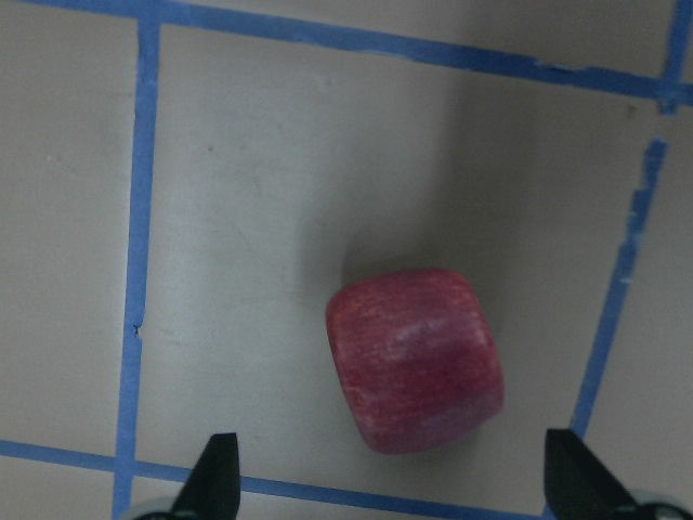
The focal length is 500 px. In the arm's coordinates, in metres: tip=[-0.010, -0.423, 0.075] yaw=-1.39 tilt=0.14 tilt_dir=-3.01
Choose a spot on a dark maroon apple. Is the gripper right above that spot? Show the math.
Dark maroon apple: pixel (415, 354)
Where the gripper would land: (381, 382)
Offset right in the picture ≈ 0.013 m
Offset up in the picture ≈ 0.011 m
Picture right, in the arm's axes = (cos(yaw), sin(yaw)) = (cos(-1.39), sin(-1.39)) = (0.180, -0.984)
Picture up, in the arm's axes = (-sin(yaw), cos(yaw)) = (0.984, 0.180)
Move = offset right × picture right + offset up × picture up = 0.013 × (0.180, -0.984) + 0.011 × (0.984, 0.180) = (0.013, -0.011) m
Target = tip + move = (-0.010, -0.423) + (0.013, -0.011) = (0.003, -0.434) m
Length of the move = √(0.013² + (-0.011)²) = 0.017 m
Lined up (within 0.02 m)? 0.017 < 0.02, so yes
